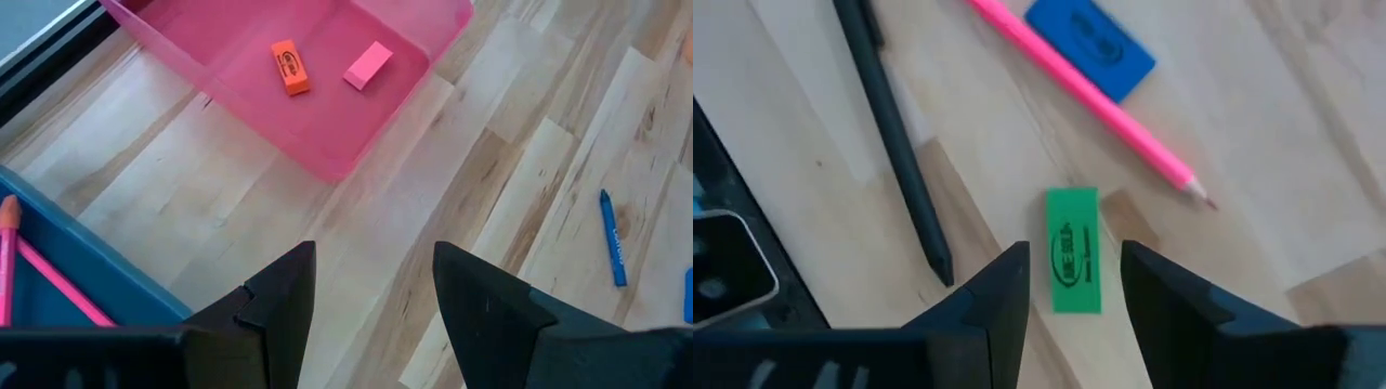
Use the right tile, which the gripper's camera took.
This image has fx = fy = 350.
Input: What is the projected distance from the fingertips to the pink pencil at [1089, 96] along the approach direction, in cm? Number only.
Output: 3.7
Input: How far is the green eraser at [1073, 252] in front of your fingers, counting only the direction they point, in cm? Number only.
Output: 2.5
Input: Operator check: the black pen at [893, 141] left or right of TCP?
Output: left
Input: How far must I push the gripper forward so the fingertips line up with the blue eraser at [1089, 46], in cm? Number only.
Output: 4.2
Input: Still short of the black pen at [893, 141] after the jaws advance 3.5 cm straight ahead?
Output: Yes.
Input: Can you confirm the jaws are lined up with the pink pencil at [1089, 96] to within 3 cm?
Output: No.
